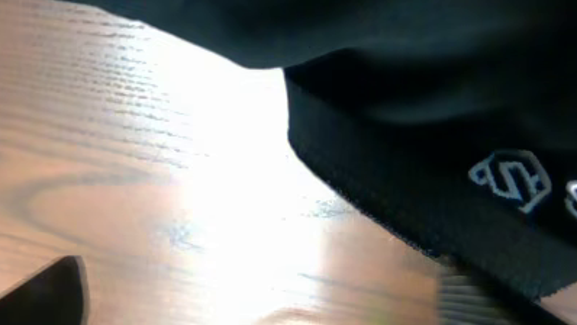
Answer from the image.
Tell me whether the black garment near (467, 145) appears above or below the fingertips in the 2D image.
In the 2D image, the black garment near (467, 145) is above the fingertips.
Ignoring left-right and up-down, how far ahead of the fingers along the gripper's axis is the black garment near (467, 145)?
3.1 cm more.
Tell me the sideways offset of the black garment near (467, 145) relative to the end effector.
Roughly 5.2 cm right for the black garment near (467, 145).
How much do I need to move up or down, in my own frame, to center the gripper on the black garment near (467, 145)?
Go 1.7 cm up.
